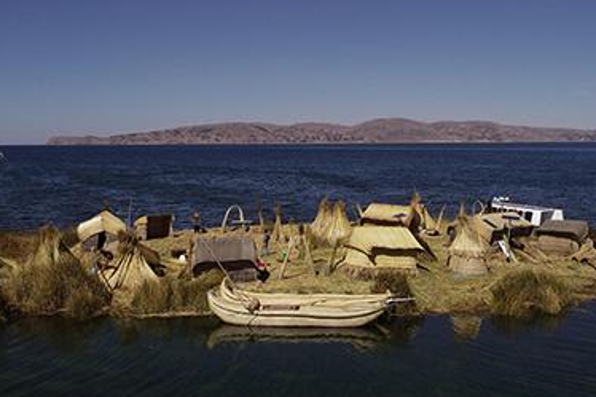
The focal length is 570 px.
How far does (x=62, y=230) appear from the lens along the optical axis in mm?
39282

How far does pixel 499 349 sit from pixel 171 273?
14.5m

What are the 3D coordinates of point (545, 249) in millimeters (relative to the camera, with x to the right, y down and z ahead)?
(13452, 2799, 30985)

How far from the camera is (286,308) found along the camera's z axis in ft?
67.5

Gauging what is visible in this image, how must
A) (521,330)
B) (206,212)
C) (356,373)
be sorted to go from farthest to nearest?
(206,212)
(521,330)
(356,373)

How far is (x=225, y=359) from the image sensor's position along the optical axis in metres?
17.9

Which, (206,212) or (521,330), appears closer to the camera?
(521,330)

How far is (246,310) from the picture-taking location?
20376 mm

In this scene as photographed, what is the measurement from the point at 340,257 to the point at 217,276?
7722 mm

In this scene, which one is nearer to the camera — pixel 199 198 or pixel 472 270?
pixel 472 270

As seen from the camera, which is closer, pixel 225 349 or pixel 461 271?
pixel 225 349

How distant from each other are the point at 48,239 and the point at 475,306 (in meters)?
17.7

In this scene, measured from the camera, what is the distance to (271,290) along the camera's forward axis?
23.4 m

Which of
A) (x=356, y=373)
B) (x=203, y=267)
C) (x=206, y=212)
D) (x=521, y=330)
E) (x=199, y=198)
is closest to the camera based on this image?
(x=356, y=373)

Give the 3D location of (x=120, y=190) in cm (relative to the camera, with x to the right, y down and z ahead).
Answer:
(-2462, -102, 7916)

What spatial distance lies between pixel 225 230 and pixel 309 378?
19.9 metres

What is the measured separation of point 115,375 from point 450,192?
217ft

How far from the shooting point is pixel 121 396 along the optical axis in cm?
1525

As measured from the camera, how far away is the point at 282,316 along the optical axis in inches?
803

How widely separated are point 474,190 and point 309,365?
6720 cm

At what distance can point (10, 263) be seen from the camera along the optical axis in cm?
2380

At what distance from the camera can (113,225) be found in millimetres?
30036

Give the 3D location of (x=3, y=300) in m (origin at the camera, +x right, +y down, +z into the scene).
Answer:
(-11.19, 3.90, 21.49)
